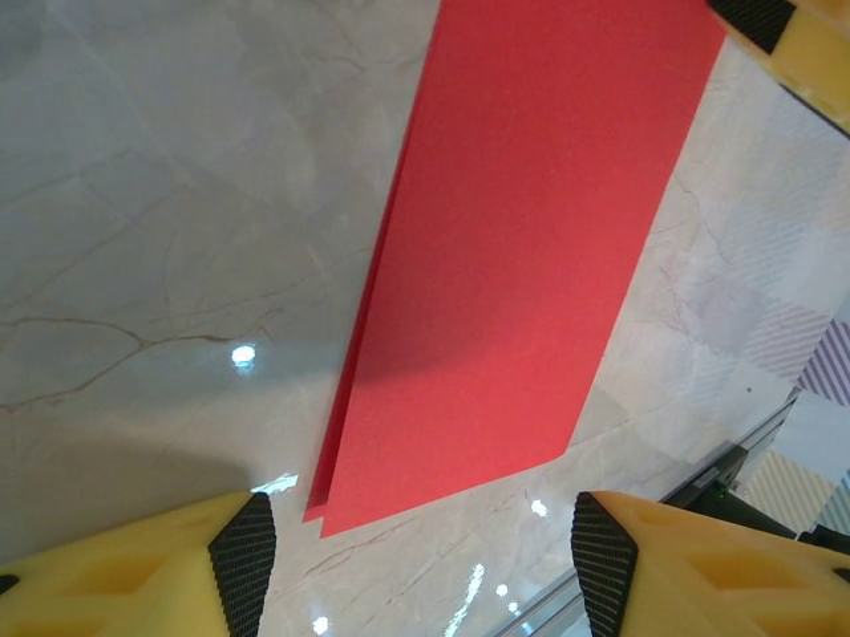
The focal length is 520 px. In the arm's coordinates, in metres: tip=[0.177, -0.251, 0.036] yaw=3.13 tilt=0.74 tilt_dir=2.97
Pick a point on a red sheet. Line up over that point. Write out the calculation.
Red sheet: pixel (555, 105)
Going straight down, the gripper lands at: (351, 452)
Offset right in the image ≈ 0.052 m
Offset up in the image ≈ 0.060 m
Image right, in the arm's axes = (cos(yaw), sin(yaw)) = (cos(3.13), sin(3.13)) = (-1.000, 0.012)
Image up, in the arm's axes = (-sin(yaw), cos(yaw)) = (-0.012, -1.000)
Move = offset right × image right + offset up × image up = 0.052 × (-1.000, 0.012) + 0.060 × (-0.012, -1.000) = (-0.053, -0.059) m
Target = tip + move = (0.177, -0.251) + (-0.053, -0.059) = (0.124, -0.310) m
Distance to move = √((-0.053)² + (-0.059)²) = 0.079 m
Lined up already (within 0.02 m)? 0.079 ≥ 0.02, so no
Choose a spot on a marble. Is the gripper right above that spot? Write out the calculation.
Marble: pixel (199, 149)
Going straight down, the gripper lands at: (351, 452)
Offset right in the image ≈ -0.017 m
Offset up in the image ≈ 0.063 m
Image right, in the arm's axes = (cos(yaw), sin(yaw)) = (cos(3.13), sin(3.13)) = (-1.000, 0.012)
Image up, in the arm's axes = (-sin(yaw), cos(yaw)) = (-0.012, -1.000)
Move = offset right × image right + offset up × image up = -0.017 × (-1.000, 0.012) + 0.063 × (-0.012, -1.000) = (0.016, -0.063) m
Target = tip + move = (0.177, -0.251) + (0.016, -0.063) = (0.193, -0.314) m
Distance to move = √(0.016² + (-0.063)²) = 0.065 m
Lined up (within 0.02 m)? 0.065 ≥ 0.02, so no
